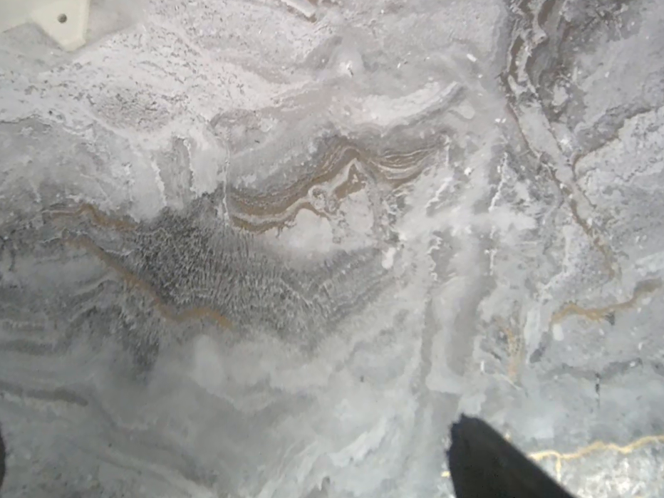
(1) How far does the spot at (x=662, y=214) lie from the point of view of this shot? Tell me briefly.
Solution: Roughly 21.2 cm from the viewpoint.
(2) What's the z-distance of the spot at (x=364, y=35) from the camera? Tell me briefly.
Solution: I'd estimate 18.7 cm.
(3) Less than 30 cm from the camera: is that where the spot at (x=133, y=239) is?
Solution: Yes.
(4) Range to the spot at (x=191, y=61)? Tell me briefly.
Solution: Close to 16.6 cm.
(5) How much is the distance from the spot at (x=191, y=61) to the spot at (x=364, y=35)? Tell me briefly.
Solution: Somewhere around 6.9 cm.
(6) Depth to the spot at (x=326, y=34), please. Tell me briefly.
Solution: It's about 18.2 cm away.
